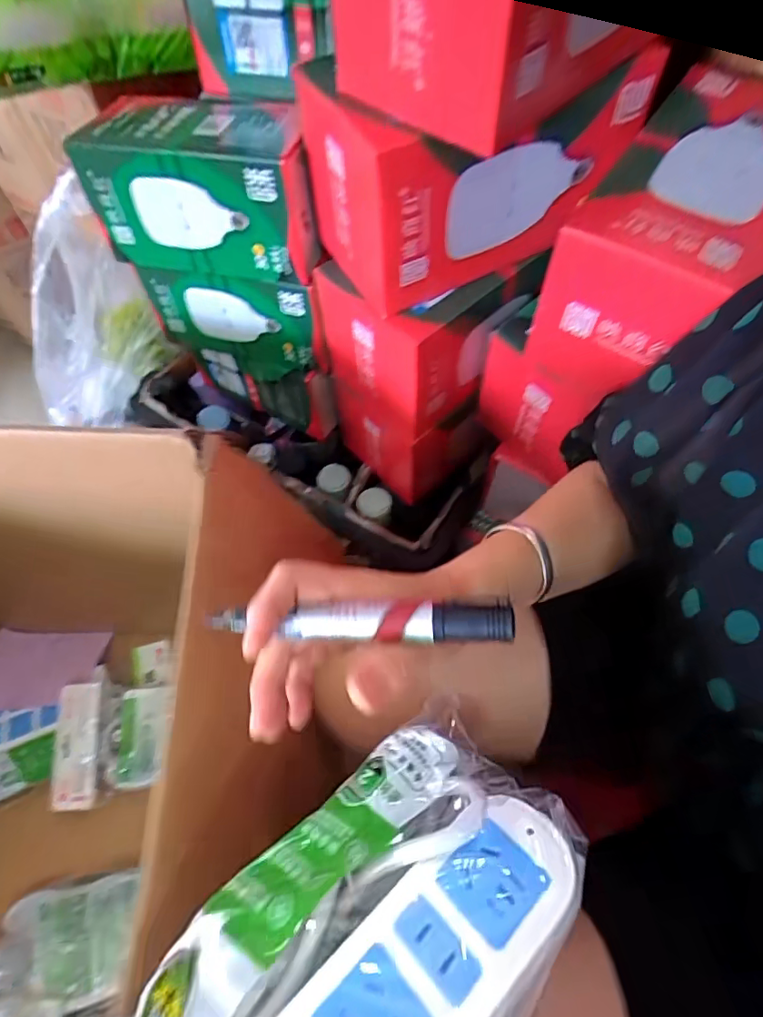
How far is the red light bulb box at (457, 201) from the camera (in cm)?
42.5
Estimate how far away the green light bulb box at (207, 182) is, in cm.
48.4
